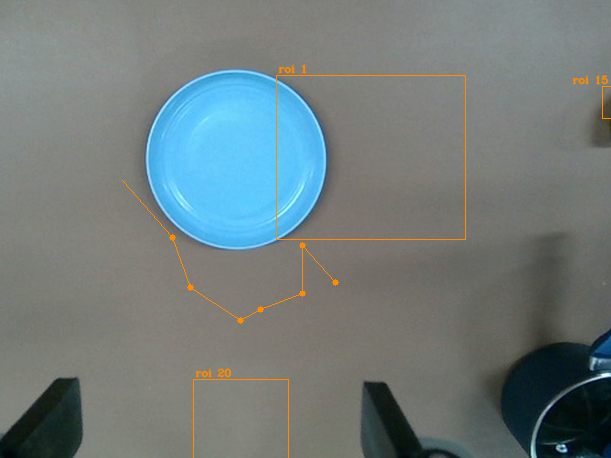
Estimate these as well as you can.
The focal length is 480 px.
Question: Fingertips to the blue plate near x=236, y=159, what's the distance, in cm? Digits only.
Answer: 40.5

